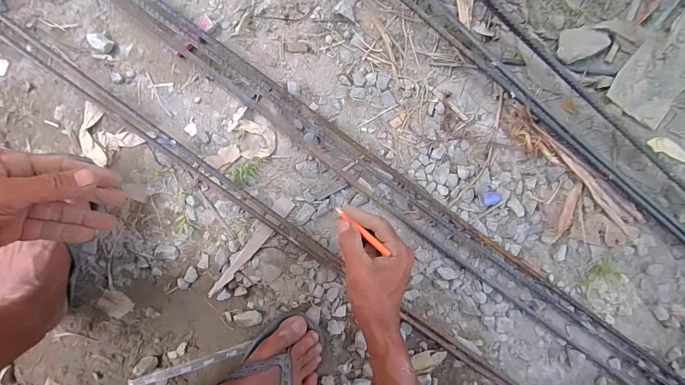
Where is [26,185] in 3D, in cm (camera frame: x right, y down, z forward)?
(-24.6, -0.6, 26.0)

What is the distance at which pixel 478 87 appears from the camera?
0.502 metres

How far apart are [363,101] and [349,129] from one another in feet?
0.147

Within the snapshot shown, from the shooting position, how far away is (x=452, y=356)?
1.773 feet

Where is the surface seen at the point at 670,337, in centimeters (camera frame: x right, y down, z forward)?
(52.0, 23.0, 55.4)

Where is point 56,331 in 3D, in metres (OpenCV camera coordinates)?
(-0.433, 0.210, 0.510)

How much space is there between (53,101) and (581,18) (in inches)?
29.61

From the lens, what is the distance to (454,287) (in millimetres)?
531

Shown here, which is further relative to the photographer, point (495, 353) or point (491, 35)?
point (495, 353)

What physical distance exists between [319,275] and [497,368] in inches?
12.39

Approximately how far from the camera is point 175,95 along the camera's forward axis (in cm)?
47.6

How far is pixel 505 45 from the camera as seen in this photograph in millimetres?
491

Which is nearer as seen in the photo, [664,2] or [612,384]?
[664,2]

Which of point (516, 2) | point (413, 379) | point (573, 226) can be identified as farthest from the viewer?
point (573, 226)

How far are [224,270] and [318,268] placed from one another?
0.143 m

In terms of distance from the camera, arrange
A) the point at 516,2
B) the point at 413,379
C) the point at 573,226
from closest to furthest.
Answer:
the point at 413,379 < the point at 516,2 < the point at 573,226

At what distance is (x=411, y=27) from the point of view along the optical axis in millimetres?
478

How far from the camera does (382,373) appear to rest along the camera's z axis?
375 mm

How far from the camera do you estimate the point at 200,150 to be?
0.487 meters

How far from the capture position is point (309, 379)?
20.51 inches

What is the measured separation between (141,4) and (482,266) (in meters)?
0.607

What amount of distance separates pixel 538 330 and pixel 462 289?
0.458ft
